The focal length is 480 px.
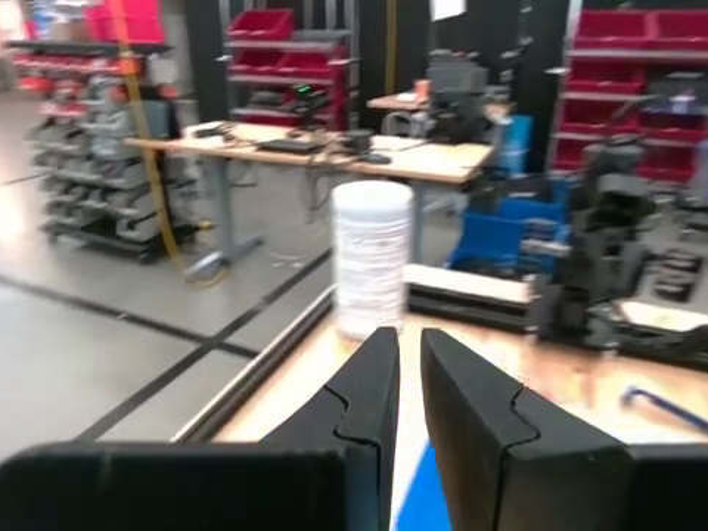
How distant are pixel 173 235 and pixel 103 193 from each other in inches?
18.63

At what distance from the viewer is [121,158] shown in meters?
2.797

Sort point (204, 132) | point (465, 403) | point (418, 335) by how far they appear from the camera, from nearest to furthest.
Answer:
point (465, 403), point (418, 335), point (204, 132)

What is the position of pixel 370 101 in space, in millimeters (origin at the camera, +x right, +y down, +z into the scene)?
(178, -1684, 4906)

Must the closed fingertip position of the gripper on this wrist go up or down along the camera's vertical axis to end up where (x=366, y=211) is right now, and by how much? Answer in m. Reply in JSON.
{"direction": "up", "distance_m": 0.090}

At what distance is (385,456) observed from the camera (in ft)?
0.231

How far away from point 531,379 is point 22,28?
13.130 feet

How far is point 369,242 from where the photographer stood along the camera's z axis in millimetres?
636

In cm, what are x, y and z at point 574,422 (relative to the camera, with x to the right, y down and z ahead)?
(3.0, 2.1, 6.3)

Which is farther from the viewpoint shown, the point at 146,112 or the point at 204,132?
the point at 204,132

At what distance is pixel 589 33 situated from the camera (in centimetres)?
391.7

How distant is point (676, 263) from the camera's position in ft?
1.585

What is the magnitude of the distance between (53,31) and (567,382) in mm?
3610

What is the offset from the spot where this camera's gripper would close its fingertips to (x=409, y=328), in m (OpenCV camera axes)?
(0.073, 0.077, 0.627)

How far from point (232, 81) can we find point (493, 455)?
5724mm

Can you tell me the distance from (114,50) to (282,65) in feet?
8.258

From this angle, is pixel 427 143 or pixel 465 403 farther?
pixel 427 143

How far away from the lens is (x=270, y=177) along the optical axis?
5012 millimetres

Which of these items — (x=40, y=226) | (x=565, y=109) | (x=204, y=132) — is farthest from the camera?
(x=565, y=109)

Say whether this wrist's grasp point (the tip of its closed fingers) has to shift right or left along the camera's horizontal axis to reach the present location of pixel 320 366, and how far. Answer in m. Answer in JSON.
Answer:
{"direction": "left", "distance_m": 0.058}

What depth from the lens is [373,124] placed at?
188.41 inches

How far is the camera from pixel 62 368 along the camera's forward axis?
205.9cm

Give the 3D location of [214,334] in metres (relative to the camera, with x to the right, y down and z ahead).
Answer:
(-0.669, 0.331, 2.315)

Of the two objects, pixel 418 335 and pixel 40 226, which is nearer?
pixel 418 335

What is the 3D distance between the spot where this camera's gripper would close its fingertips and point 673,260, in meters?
0.494

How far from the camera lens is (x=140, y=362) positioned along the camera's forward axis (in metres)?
2.107

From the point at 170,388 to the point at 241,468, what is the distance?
210.1 cm
